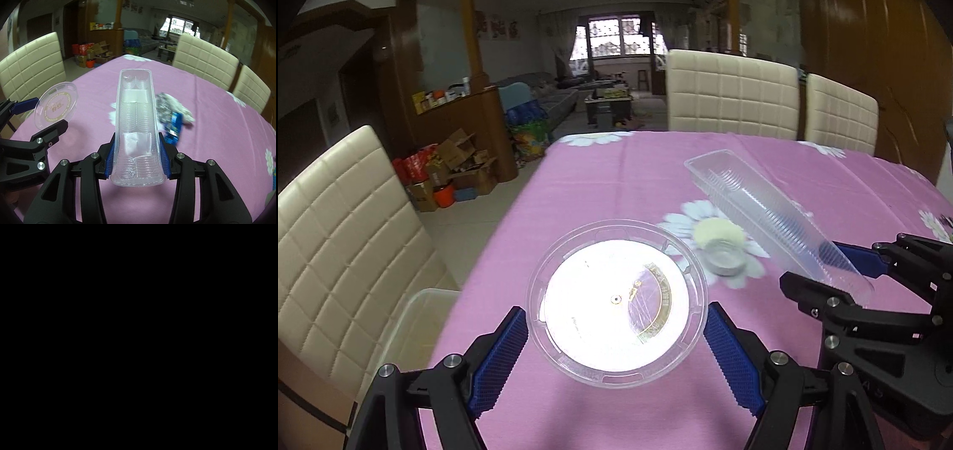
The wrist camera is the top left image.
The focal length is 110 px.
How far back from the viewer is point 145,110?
5.75 inches

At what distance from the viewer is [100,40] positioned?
1886 millimetres

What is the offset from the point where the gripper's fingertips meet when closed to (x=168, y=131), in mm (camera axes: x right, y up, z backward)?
(52, 0, -45)

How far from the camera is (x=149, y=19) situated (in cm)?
395.2

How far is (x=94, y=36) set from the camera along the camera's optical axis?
1.860 metres

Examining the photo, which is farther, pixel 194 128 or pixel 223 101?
pixel 223 101

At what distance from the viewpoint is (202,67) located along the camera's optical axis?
0.492m

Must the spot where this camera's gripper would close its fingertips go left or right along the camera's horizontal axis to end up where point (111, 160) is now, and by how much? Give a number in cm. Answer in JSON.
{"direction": "left", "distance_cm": 2.3}

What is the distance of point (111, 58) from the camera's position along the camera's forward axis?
78.57 inches

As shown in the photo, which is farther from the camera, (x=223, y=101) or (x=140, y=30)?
(x=140, y=30)

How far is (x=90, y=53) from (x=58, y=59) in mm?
1851

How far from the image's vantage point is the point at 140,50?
2.435m

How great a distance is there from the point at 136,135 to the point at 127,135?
0.011 m

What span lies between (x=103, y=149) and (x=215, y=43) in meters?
4.970

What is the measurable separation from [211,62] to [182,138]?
53.2 cm

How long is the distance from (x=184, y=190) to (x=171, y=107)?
17.6cm

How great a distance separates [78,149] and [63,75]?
0.535m

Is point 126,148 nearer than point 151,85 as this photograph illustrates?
Yes

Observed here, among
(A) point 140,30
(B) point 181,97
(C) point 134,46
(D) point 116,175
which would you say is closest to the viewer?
(D) point 116,175

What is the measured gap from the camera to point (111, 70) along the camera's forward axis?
36.8 cm

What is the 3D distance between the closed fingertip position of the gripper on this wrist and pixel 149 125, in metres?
0.023

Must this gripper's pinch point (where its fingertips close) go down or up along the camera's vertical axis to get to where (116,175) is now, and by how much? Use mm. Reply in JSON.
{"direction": "down", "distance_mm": 29}

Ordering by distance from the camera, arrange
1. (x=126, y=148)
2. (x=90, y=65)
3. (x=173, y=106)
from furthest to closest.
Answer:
(x=90, y=65) > (x=173, y=106) > (x=126, y=148)

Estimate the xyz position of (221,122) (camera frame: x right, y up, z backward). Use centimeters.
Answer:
(24.7, -3.4, -23.9)

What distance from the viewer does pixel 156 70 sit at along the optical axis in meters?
0.407

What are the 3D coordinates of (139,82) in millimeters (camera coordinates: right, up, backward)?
(2, 46, -173)

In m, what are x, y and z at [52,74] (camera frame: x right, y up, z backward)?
(-0.461, 0.192, -0.413)
